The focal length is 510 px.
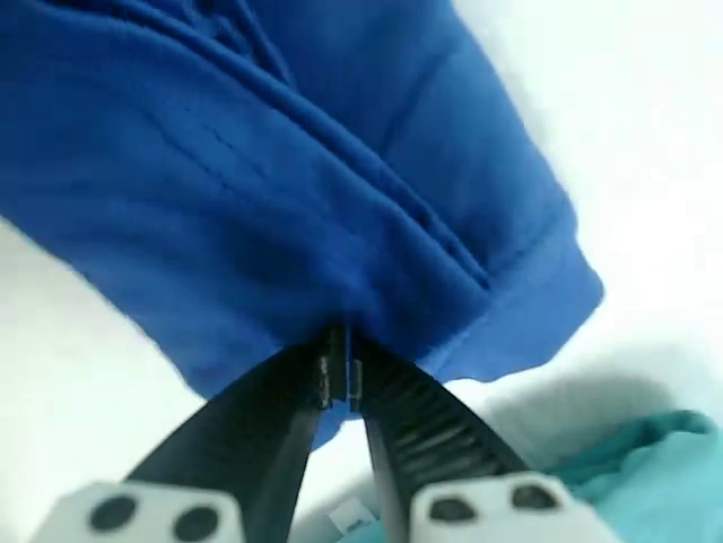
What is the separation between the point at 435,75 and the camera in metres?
0.111

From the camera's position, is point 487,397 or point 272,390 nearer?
point 272,390

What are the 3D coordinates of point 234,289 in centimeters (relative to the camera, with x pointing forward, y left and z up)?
(13.8, 3.8, -0.5)

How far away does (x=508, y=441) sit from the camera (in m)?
0.169

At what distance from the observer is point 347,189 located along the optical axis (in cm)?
12.3

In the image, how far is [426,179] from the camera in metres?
0.122

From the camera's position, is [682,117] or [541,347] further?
[541,347]

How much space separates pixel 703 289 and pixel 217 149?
0.437 feet

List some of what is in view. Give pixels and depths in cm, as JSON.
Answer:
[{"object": "blue shirt", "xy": [282, 194], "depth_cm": 12.5}, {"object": "teal shirt", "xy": [645, 474], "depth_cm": 13.6}]

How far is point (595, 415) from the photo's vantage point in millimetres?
162

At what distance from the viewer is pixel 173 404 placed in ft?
0.550

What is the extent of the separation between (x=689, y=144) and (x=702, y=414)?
8.2 centimetres

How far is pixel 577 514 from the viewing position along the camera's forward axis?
72 mm

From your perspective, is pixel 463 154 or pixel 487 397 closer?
pixel 463 154

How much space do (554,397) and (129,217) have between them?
0.437 feet

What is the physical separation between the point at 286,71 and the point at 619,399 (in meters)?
0.135

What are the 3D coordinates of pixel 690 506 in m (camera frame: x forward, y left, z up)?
(0.136, -0.085, -0.062)

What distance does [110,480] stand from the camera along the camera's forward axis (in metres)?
0.185
